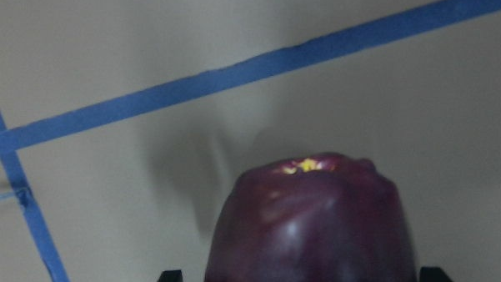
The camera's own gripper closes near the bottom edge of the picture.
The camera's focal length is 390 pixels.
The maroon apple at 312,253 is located 0.033 m from the end effector's fingertips.
